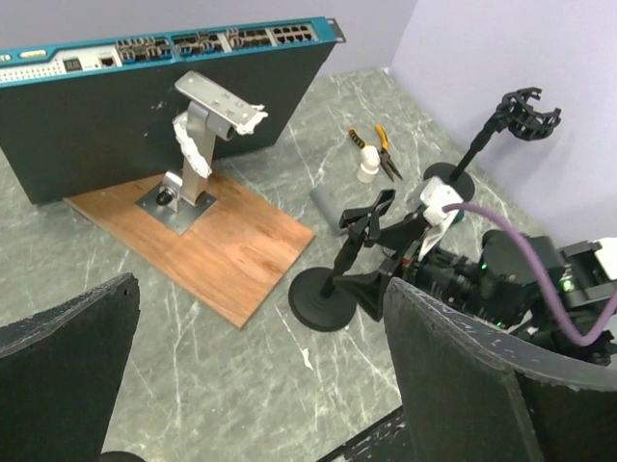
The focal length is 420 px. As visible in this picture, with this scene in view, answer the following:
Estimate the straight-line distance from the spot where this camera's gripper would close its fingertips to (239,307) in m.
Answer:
0.485

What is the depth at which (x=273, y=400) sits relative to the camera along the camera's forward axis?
56.3 cm

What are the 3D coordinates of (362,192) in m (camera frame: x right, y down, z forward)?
(0.104, -0.075, 0.834)

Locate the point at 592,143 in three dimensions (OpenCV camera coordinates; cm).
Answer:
(52.5, -16.2, 80.6)

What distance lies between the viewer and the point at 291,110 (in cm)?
71.8

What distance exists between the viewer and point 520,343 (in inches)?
3.70

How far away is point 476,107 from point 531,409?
1021mm

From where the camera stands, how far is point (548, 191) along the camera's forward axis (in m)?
0.903

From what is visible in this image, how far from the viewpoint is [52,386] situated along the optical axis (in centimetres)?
8.7

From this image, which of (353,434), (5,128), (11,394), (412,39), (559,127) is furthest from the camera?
(412,39)

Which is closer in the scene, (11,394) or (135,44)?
(11,394)

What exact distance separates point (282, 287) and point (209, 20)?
0.503 metres

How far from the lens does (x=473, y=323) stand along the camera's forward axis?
10.3cm

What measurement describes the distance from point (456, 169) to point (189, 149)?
0.579 m

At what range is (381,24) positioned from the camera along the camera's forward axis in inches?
39.41

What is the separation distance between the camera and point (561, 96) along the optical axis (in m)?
0.822

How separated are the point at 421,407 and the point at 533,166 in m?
0.934

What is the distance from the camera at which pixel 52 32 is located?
61.6cm

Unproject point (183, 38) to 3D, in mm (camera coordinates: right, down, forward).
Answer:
(-150, -232, 489)

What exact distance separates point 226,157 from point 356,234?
0.390 meters

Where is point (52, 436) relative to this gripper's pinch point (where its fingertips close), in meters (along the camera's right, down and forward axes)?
(-0.040, 0.027, -0.061)

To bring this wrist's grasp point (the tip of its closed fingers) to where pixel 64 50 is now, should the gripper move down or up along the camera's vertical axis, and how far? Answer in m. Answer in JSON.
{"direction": "up", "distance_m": 0.213}

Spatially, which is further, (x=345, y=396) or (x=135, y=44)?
(x=345, y=396)

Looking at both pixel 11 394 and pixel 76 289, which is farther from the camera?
pixel 76 289

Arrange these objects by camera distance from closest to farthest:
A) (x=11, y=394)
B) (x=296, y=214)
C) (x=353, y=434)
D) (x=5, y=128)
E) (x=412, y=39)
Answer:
1. (x=11, y=394)
2. (x=5, y=128)
3. (x=353, y=434)
4. (x=296, y=214)
5. (x=412, y=39)

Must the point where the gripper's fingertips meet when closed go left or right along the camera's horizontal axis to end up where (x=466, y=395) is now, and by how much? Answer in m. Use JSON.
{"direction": "right", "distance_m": 0.049}

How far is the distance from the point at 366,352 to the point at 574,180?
0.563m
